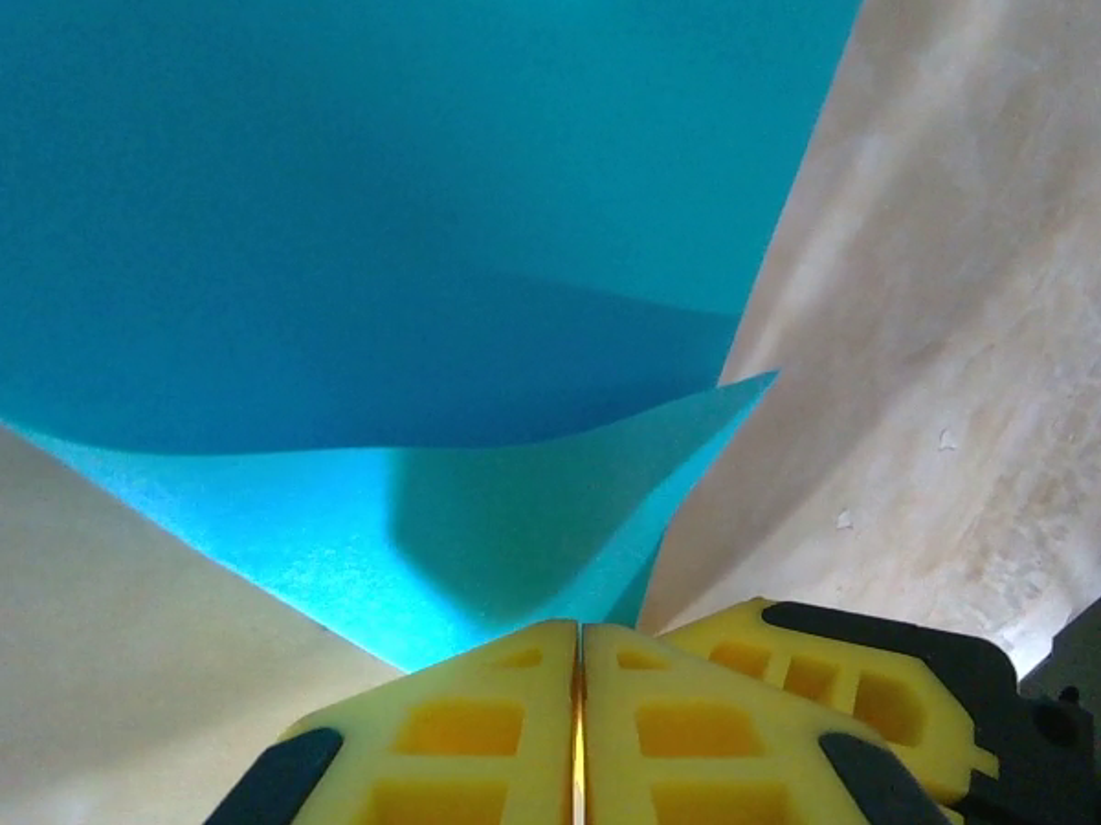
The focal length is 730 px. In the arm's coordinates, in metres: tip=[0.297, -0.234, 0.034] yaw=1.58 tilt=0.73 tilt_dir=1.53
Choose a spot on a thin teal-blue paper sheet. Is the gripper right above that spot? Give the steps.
Thin teal-blue paper sheet: pixel (367, 187)
Where the gripper would land: (517, 601)
Error right in the picture ≈ -0.012 m
Error up in the picture ≈ 0.059 m
Picture right, in the arm's axes = (cos(yaw), sin(yaw)) = (cos(1.58), sin(1.58)) = (-0.009, 1.000)
Picture up, in the arm's axes = (-sin(yaw), cos(yaw)) = (-1.000, -0.009)
Move = error right × picture right + error up × picture up = -0.012 × (-0.009, 1.000) + 0.059 × (-1.000, -0.009) = (-0.059, -0.013) m
New position = tip + move = (0.297, -0.234) + (-0.059, -0.013) = (0.238, -0.247) m
Distance to move = √((-0.059)² + (-0.013)²) = 0.060 m
Lined up (within 0.02 m)? 0.060 ≥ 0.02, so no
